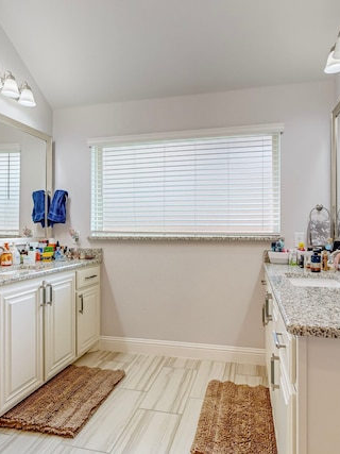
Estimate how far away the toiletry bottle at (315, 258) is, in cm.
228.9
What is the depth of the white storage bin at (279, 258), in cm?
258.4
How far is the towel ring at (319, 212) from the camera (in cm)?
264.8
